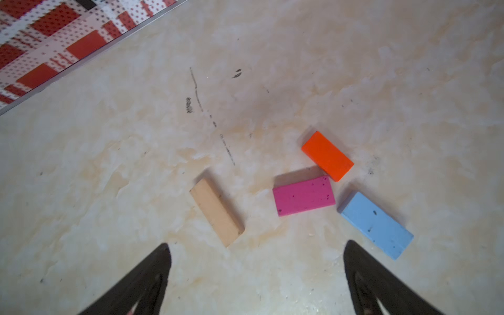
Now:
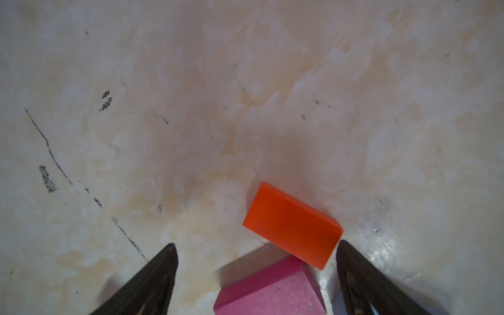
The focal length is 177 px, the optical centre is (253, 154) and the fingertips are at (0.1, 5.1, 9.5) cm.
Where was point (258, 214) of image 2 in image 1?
[311, 145]
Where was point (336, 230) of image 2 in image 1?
[350, 162]
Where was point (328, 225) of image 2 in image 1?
[347, 159]
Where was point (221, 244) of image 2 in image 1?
[280, 162]
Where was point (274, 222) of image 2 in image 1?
[319, 151]
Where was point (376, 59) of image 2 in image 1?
[386, 87]
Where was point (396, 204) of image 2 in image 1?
[383, 161]
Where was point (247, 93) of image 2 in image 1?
[316, 88]
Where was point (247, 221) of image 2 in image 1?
[303, 147]
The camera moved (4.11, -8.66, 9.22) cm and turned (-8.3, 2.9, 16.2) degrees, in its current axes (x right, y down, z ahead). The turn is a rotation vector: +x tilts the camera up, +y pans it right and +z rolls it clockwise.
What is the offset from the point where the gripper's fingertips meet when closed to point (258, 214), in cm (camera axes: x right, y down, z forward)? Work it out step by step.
Same point in image 1: (311, 145)
Lens distortion: small
Without the rotation = (311, 145) rotated by (8.3, -2.9, -16.2) degrees = (294, 105)
Parallax in y = 105 - 214 = -109 px
Pixels from centre = 105 - 154 = -49 px
Depth = (focal length · move down - pixels from centre · move ahead) / parallax = (177 · (-8.66) - (-49) · 9.22) / (-109) = (-1532.82 - (-451.78)) / (-109) = -1081.04 / (-109) = 9.9 cm
Right of the camera ≈ 0.3 cm
Down from the camera ≈ 3.1 cm
Offset = (right, down, depth) - fingertips = (0.3, 3.1, 9.9) - (0.1, 5.1, 9.5) = (0.2, -2.0, 0.4) cm
Between the fingers? maybe
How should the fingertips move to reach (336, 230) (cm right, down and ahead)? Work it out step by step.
Same point in image 1: (350, 162)
Lens distortion: small
Without the rotation = (350, 162) rotated by (8.3, -2.9, -16.2) degrees = (335, 111)
Parallax in y = 111 - 230 = -119 px
Pixels from centre = 111 - 154 = -43 px
Depth = (focal length · move down - pixels from centre · move ahead) / parallax = (177 · (-8.66) - (-43) · 9.22) / (-119) = (-1532.82 - (-396.46)) / (-119) = -1136.36 / (-119) = 9.5 cm
Right of the camera ≈ 4.5 cm
Down from the camera ≈ 3.8 cm
Offset = (right, down, depth) - fingertips = (4.5, 3.8, 9.5) - (0.1, 5.1, 9.5) = (4.4, -1.3, 0.0) cm
Between the fingers? maybe
